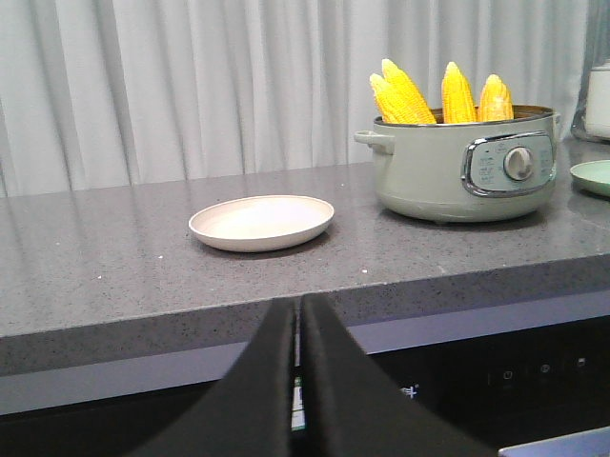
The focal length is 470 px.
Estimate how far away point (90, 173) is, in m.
1.02
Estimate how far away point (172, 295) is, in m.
0.48
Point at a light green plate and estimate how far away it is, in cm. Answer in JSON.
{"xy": [596, 170], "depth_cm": 77.0}
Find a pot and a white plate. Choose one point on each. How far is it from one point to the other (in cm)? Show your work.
Pot: at (475, 171), depth ~ 56.1 cm
White plate: at (265, 223), depth ~ 66.9 cm
Difference in the image plane ~ 26.3 cm
Depth difference = 66.9 - 56.1 = 10.8 cm
Distance = sqrt(difference in the image plane**2 + depth difference**2) = sqrt(26.3**2 + 10.8**2) = 28.4 cm
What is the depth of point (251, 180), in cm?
100.2
